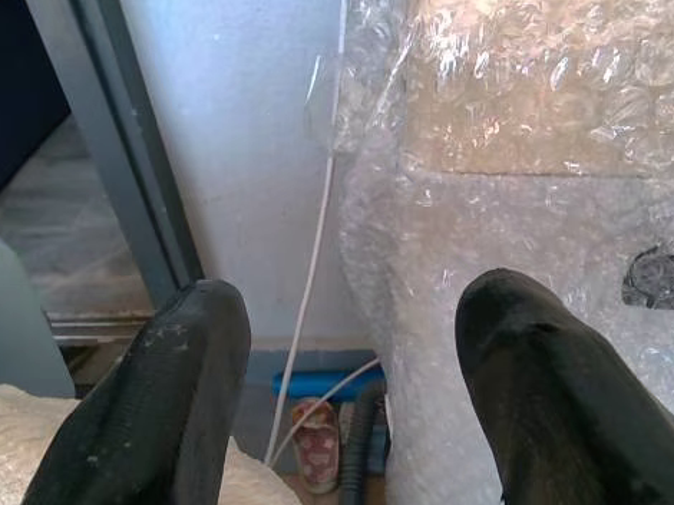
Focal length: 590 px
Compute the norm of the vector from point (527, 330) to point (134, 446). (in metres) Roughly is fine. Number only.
0.05

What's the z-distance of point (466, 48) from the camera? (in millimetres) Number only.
147

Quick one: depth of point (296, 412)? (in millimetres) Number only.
930

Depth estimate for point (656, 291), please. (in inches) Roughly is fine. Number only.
6

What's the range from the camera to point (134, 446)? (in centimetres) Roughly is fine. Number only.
6

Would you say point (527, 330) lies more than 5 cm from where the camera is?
Yes

